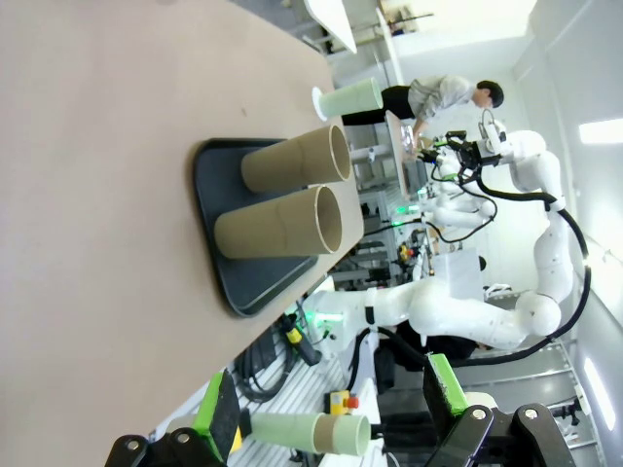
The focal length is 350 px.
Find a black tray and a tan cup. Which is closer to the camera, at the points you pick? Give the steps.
Black tray: pixel (251, 282), depth ~ 53.6 cm
Tan cup: pixel (314, 158), depth ~ 48.2 cm
Compare the depths: 48.2 < 53.6
Closer to the camera: tan cup
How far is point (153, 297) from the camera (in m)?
0.362
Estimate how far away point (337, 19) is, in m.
1.303
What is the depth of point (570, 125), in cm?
296.1
